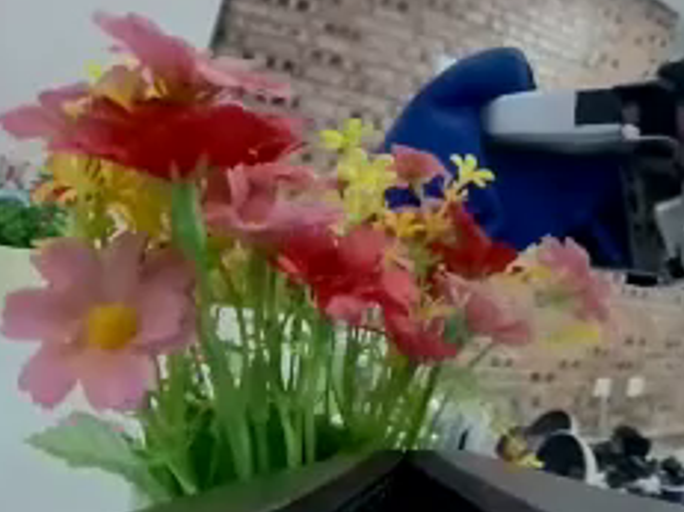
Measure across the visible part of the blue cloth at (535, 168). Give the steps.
True size ≈ 14.1 cm
Endpoints: (433, 82), (626, 244)
Size in the image = sqrt((626 - 433)^2 + (244 - 82)^2) = 252 px
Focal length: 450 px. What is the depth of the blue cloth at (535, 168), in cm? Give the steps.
Distance = focal length * true size / size in the image = 450 * 14.1 / 252 = 25.2 cm
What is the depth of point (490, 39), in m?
1.736
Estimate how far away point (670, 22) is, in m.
2.116
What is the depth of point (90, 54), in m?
1.146
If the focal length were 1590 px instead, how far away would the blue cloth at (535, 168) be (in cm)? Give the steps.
Distance = focal length * true size / size in the image = 1590 * 14.1 / 252 = 89.0 cm
